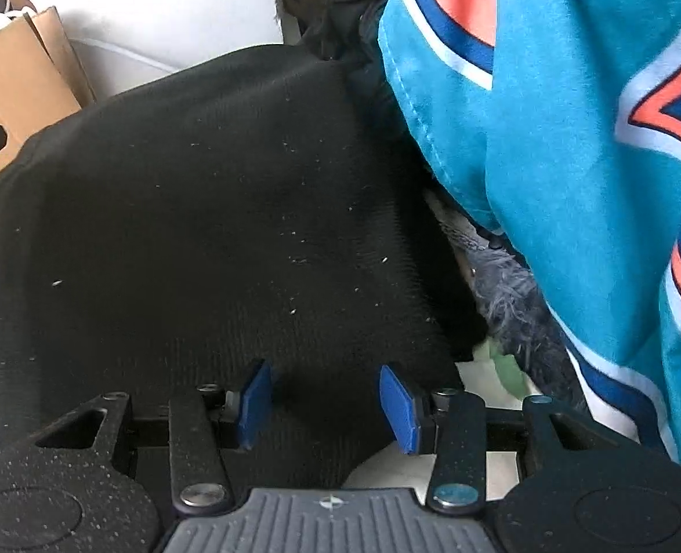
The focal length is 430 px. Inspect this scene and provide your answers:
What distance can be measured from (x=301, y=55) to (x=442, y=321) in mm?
226

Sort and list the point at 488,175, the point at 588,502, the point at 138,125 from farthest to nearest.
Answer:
the point at 138,125, the point at 488,175, the point at 588,502

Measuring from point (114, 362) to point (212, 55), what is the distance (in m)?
0.324

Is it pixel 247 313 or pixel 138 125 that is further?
pixel 138 125

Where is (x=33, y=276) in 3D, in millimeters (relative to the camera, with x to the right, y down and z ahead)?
(-151, 1, 174)

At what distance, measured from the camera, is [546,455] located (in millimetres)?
66

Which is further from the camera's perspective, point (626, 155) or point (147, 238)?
point (147, 238)

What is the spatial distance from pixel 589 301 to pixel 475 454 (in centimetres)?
10.2

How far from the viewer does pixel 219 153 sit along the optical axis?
0.721 ft

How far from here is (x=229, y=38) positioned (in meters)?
0.359

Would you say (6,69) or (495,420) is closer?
(495,420)

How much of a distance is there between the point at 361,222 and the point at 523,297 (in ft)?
0.359

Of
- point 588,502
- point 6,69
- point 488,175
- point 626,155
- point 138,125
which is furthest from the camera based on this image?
point 6,69

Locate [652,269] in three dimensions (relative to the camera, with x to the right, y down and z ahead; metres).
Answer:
(0.112, -0.002, 0.127)

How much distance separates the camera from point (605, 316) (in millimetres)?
138

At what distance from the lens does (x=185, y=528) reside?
49 millimetres

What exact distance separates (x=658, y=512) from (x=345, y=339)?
0.147 m

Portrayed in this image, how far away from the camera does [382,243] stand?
0.702 ft

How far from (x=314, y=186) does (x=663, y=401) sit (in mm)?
198

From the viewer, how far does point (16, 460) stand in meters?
0.054

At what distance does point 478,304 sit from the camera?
0.836 feet

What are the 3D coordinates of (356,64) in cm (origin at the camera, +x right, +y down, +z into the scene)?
(1.3, -17.4, 32.6)

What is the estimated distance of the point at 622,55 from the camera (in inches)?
4.29
